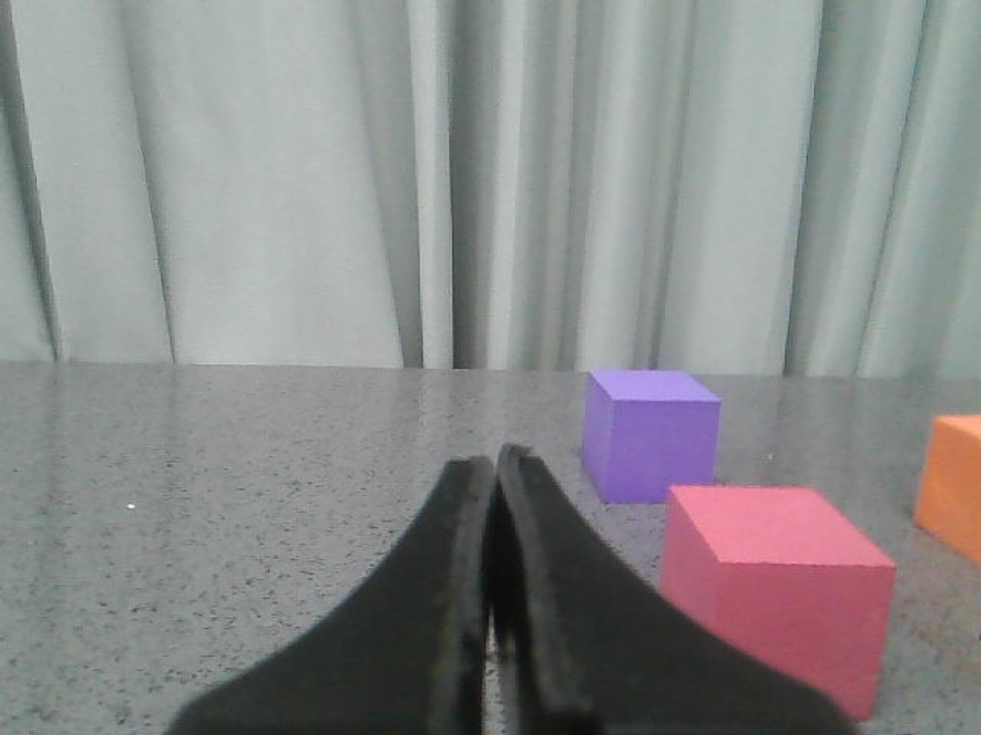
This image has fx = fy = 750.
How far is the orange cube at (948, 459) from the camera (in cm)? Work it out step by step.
Real size: about 6.5 cm
Endpoints: (948, 415), (948, 542)
Size in the image = 542 - 415 = 127 px
Depth = focal length * real size / size in the image = 750 * 6.5 / 127 = 38.4 cm
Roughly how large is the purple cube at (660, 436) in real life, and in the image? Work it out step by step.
Real size: about 8.1 cm
Endpoints: (583, 436), (718, 436)
Size in the image = 718 - 583 = 135 px
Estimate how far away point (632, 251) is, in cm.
67.3
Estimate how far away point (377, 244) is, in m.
0.65
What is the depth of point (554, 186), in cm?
67.3
